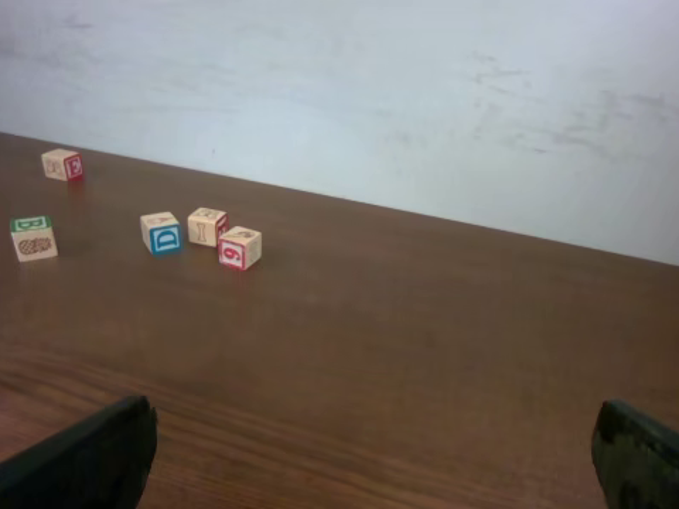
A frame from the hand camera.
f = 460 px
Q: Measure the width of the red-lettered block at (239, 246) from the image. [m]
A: 0.041 meters
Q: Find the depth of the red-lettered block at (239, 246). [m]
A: 0.446 meters
